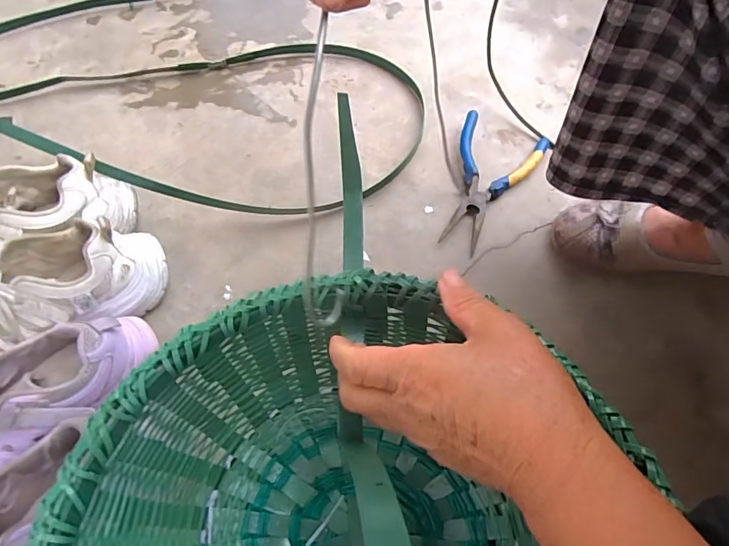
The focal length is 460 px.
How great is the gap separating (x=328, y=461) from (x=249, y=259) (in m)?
0.232

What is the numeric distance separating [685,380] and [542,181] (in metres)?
0.252

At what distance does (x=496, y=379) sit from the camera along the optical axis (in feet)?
0.690

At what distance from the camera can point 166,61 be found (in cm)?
67.3

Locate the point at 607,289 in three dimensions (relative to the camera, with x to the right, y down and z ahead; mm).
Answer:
(249, 17, 472)

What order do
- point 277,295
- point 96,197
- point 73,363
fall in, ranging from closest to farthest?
1. point 277,295
2. point 73,363
3. point 96,197

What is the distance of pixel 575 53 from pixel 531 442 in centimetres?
62.1

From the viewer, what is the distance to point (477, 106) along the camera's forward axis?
1.975 feet

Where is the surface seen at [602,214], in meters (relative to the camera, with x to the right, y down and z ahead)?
(0.243, -0.060, 0.468)

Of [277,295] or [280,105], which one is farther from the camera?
[280,105]

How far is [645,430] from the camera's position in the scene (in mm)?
402

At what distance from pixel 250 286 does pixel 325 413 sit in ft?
0.542

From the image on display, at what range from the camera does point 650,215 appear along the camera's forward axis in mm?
450

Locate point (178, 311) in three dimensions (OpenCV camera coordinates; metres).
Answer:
(-0.194, 0.040, 0.478)

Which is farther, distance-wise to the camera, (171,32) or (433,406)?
(171,32)

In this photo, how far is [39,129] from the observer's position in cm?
60.9

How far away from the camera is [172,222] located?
21.14 inches

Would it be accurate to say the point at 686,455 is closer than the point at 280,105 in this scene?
Yes

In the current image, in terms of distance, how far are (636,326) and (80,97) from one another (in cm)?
74.9

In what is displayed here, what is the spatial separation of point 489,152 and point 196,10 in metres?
0.518

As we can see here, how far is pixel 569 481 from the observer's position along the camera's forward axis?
184 mm

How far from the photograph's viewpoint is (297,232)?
517 millimetres

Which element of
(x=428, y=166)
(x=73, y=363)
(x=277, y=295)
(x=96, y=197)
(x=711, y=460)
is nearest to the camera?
(x=277, y=295)
